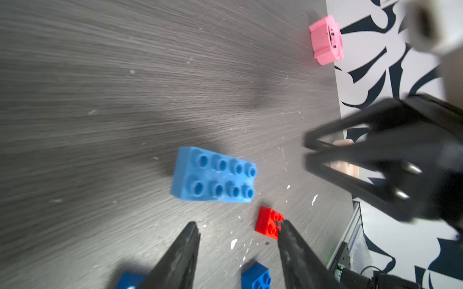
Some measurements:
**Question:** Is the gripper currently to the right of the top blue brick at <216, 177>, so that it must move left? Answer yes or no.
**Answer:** yes

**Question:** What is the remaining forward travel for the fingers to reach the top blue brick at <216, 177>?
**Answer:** about 2.6 cm

